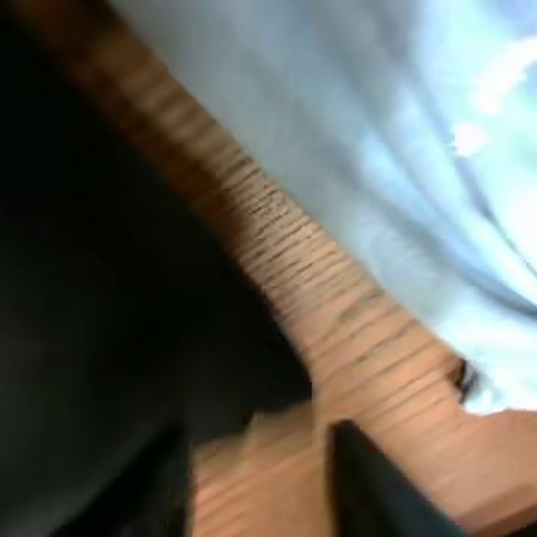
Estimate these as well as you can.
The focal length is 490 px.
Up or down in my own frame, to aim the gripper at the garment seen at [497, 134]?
Up.
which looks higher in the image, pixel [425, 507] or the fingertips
The fingertips.
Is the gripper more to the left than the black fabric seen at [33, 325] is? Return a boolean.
False
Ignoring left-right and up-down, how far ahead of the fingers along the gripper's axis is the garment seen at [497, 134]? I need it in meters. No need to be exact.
Roughly 0.03 m.
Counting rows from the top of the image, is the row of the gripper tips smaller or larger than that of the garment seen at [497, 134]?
Larger.
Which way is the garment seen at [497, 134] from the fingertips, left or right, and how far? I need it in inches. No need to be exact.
2 in right.
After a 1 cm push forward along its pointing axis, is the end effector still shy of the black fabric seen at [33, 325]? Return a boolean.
True
